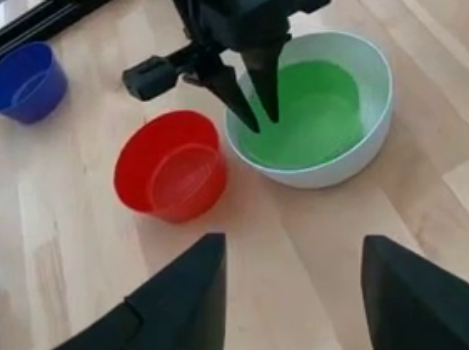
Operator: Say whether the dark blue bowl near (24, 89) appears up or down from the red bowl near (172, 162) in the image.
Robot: up
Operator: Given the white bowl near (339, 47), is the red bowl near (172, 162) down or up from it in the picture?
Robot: down
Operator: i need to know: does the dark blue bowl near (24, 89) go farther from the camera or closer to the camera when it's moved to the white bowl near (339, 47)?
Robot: closer
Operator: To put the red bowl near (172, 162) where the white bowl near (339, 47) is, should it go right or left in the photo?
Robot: right
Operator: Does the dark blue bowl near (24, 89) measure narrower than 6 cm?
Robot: no
